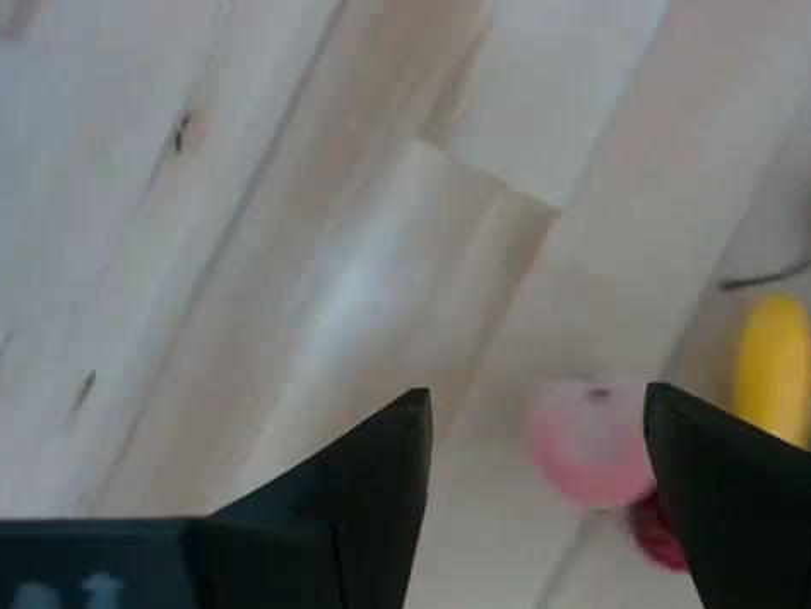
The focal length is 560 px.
the small round pink toy fruit at [591, 442] lateral side relative to the gripper:
right
vertical gripper jog to the small round pink toy fruit at [591, 442] in wrist frame:
down by 1.2 centimeters
the small round pink toy fruit at [591, 442] ahead of fingertips along the tool axis:
0.7 centimeters
